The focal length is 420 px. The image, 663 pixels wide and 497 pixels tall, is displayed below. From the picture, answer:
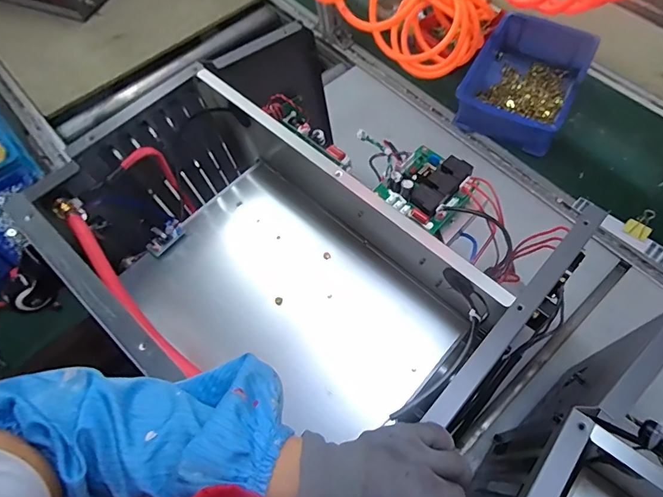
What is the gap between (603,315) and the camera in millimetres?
676

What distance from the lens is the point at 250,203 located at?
677 mm

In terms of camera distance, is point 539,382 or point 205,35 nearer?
point 539,382

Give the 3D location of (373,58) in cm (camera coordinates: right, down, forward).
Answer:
(10.6, -45.9, 102.8)

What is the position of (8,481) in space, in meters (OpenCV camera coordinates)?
(-0.187, 0.137, 0.273)

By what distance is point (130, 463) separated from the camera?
310mm

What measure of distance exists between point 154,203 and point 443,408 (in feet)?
1.76

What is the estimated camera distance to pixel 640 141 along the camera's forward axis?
82.8 centimetres

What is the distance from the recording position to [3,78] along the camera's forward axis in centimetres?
119.6

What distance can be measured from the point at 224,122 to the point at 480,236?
1.393ft

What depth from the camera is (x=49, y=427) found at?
0.990 feet

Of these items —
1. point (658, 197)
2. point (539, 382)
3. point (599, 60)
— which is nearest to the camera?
point (539, 382)

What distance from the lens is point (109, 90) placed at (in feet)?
3.64

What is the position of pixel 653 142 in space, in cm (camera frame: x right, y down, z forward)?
(68.4, -22.7, 82.5)

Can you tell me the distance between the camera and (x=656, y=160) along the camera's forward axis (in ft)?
2.62

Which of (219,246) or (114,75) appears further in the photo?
(114,75)

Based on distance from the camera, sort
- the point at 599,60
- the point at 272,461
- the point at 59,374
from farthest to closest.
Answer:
the point at 599,60, the point at 59,374, the point at 272,461

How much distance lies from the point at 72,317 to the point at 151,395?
50.9 centimetres

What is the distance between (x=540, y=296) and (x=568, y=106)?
0.58 m

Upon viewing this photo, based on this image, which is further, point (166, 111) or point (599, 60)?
point (599, 60)

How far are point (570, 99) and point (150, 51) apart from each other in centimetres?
103.2

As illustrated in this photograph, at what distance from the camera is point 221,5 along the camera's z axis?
4.117 feet

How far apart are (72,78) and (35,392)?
3.159ft
